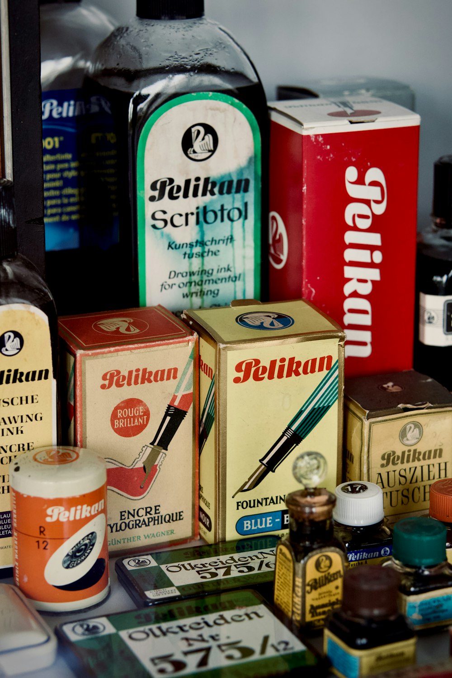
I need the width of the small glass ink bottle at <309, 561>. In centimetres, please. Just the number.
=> 3.1
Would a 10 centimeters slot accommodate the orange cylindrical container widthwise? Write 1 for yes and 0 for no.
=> 1
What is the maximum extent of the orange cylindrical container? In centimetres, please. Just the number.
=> 7.6
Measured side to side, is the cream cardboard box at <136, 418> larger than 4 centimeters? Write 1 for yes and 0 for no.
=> 1
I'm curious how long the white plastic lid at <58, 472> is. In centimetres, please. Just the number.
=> 4.4
